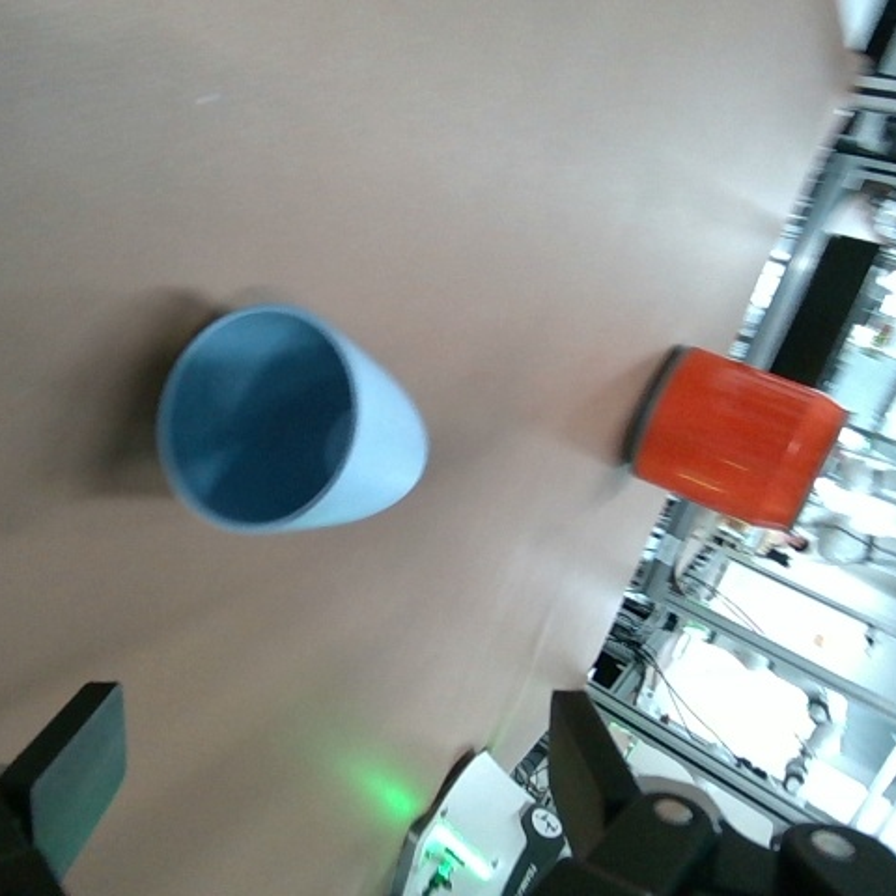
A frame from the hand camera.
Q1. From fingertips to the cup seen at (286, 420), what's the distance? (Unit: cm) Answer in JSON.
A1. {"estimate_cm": 16.4}

